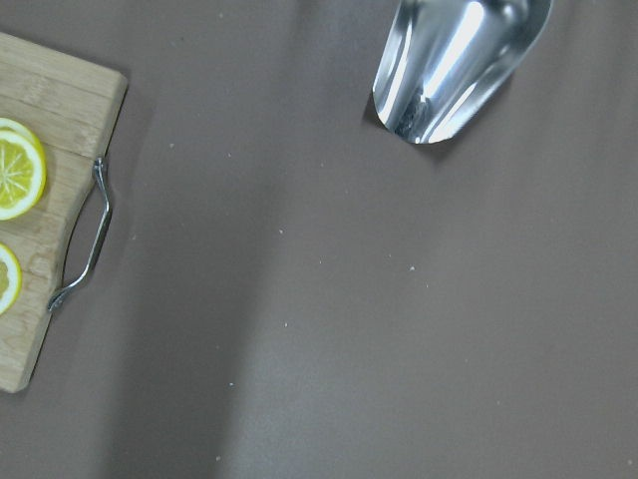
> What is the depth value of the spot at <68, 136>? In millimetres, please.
Approx. 326 millimetres.
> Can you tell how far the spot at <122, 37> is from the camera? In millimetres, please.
Approx. 344 millimetres.
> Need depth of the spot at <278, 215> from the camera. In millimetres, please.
Approx. 348 millimetres.
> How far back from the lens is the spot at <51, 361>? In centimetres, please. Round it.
Approx. 34 centimetres.
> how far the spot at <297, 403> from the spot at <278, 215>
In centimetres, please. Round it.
Approx. 14 centimetres.
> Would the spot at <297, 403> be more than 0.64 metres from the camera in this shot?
No.
